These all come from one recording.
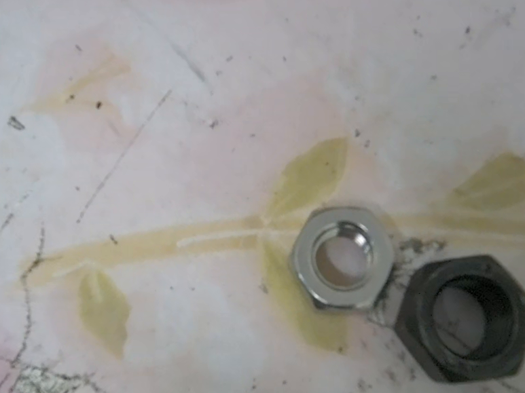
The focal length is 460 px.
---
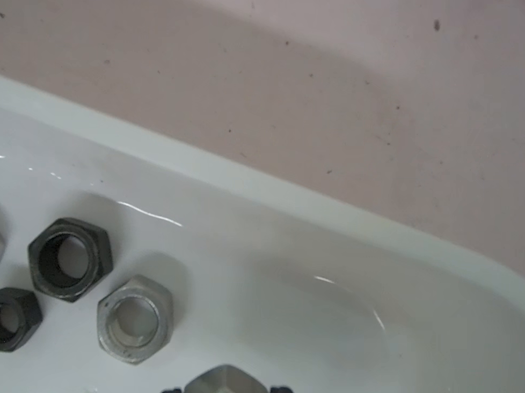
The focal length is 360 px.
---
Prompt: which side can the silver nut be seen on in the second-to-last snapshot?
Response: Right.

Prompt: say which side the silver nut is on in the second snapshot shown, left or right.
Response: Left.

